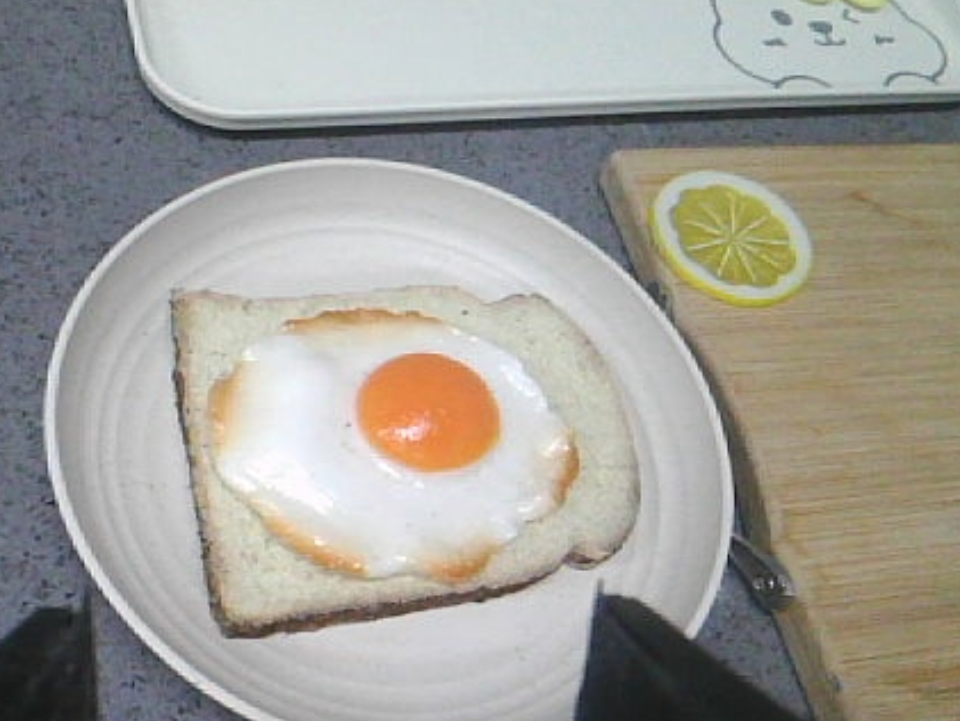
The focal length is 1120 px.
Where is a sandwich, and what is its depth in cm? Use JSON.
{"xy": [402, 452], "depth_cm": 31.3}
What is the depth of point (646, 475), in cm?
34.5
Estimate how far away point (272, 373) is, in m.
0.319
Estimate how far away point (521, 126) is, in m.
0.436
